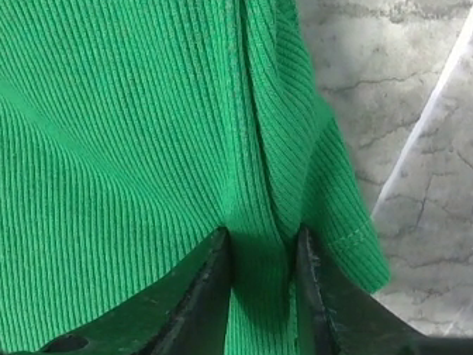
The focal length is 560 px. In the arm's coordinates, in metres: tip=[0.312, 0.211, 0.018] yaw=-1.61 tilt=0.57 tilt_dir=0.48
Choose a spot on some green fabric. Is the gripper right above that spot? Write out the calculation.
Green fabric: at (68, 81)
Where the gripper would land: (261, 242)
Gap right in the picture ≈ -0.044 m
Gap up in the picture ≈ 0.043 m
Picture right, in the arm's axes = (cos(yaw), sin(yaw)) = (cos(-1.61), sin(-1.61)) = (-0.039, -0.999)
Picture up, in the arm's axes = (-sin(yaw), cos(yaw)) = (0.999, -0.039)
Move = gap right · picture right + gap up · picture up = -0.044 · (-0.039, -0.999) + 0.043 · (0.999, -0.039) = (0.045, 0.042) m
Target = tip + move = (0.312, 0.211) + (0.045, 0.042) = (0.357, 0.253) m
Length of the move = √(0.045² + 0.042²) = 0.062 m
Lined up (within 0.02 m)? 0.062 ≥ 0.02, so no
